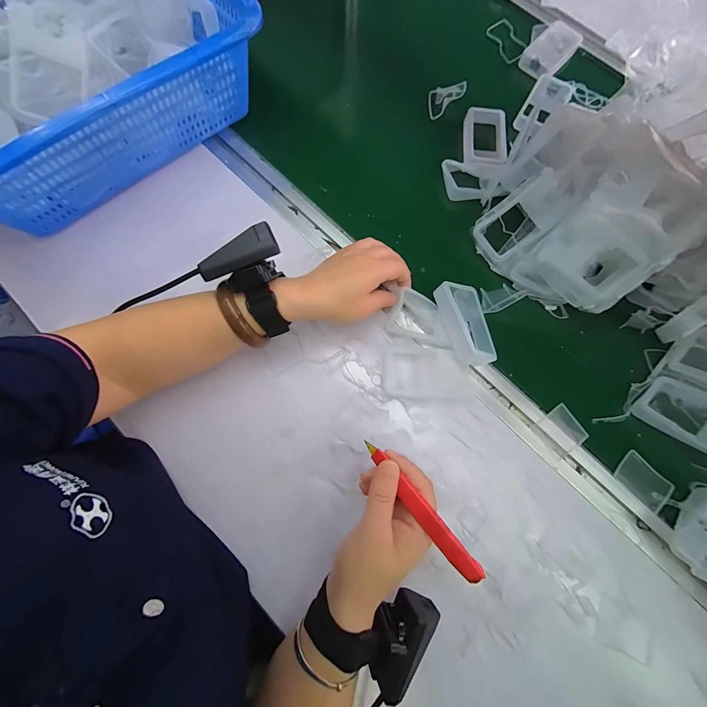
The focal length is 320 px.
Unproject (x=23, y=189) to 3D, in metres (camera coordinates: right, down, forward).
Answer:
(-0.336, -0.167, 0.321)

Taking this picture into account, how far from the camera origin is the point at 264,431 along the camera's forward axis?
340 millimetres

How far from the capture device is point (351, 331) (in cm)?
37.0

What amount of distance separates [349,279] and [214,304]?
126 mm

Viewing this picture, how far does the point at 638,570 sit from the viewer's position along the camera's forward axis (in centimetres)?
32.2

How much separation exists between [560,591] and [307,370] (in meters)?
0.34

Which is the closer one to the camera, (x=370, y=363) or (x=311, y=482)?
(x=311, y=482)

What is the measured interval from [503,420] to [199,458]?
1.086 ft

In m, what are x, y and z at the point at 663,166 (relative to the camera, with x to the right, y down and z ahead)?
(0.305, -0.184, 0.311)

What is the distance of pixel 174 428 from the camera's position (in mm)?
332

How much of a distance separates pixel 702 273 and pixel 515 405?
10.01 inches

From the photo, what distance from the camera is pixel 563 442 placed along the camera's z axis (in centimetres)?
35.0

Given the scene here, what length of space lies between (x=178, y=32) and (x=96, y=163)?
19.8cm

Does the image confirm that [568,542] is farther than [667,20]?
No

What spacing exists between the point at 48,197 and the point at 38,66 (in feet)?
0.38

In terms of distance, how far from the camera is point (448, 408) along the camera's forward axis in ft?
1.14

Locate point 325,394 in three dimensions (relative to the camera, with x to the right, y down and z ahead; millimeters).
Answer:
(-31, 45, 352)

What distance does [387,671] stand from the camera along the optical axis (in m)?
0.24

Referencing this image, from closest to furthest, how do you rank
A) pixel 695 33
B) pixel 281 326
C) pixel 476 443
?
pixel 281 326
pixel 476 443
pixel 695 33

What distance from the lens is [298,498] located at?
1.068 feet

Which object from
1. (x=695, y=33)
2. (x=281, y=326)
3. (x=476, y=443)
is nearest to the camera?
(x=281, y=326)

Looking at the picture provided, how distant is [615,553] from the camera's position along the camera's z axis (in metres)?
0.33

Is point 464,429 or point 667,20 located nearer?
point 464,429
